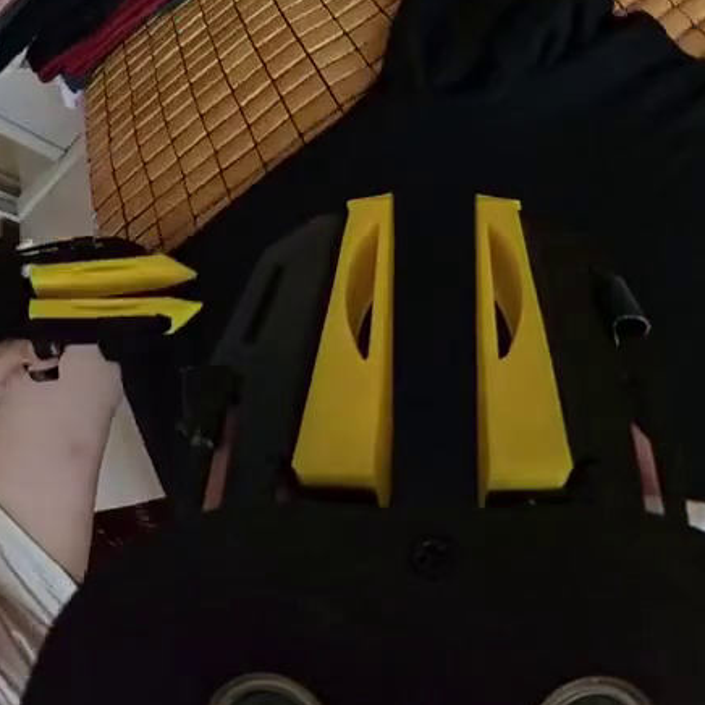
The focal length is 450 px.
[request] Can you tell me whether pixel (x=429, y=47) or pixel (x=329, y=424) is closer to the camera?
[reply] Pixel (x=329, y=424), I think.
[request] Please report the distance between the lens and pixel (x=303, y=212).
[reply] About 31.4cm from the camera.
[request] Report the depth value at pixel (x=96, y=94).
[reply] Looks like 42.8cm.
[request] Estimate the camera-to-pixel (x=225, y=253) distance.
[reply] Close to 34.0cm.
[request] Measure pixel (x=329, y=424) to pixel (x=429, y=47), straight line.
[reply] It's about 29.5cm.
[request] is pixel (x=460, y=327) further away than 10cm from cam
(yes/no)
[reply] yes
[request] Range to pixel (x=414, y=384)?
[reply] Approximately 28.6cm.
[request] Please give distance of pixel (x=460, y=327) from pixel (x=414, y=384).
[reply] The distance is about 4.6cm.
